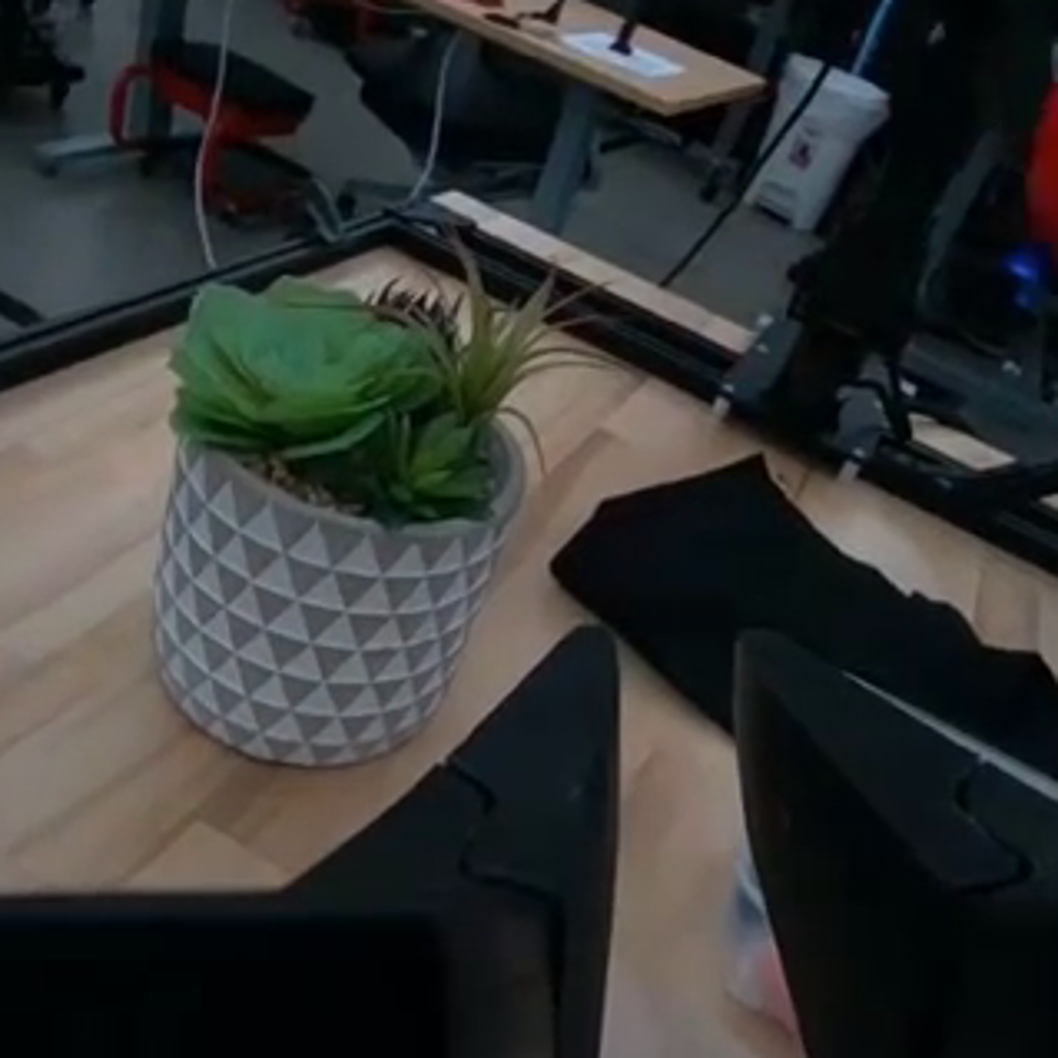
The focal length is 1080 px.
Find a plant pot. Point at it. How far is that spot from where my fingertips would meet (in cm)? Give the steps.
Where the fingertips would meet: at (681, 691), depth ~ 11.0 cm
Plant pot: at (320, 605), depth ~ 38.3 cm
Forward = object depth - fingertip depth = 38.3 - 11.0 = 27.3 cm
Right of the fingertips ~ -10.3 cm
Down from the fingertips ~ 1.7 cm
Straight-line distance = sqrt(forward**2 + right**2 + down**2) = sqrt(27.3**2 + (-10.3)**2 + 1.7**2) = 29.2 cm
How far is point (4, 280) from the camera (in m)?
2.313
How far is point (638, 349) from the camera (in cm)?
86.5
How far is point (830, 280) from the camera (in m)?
0.775
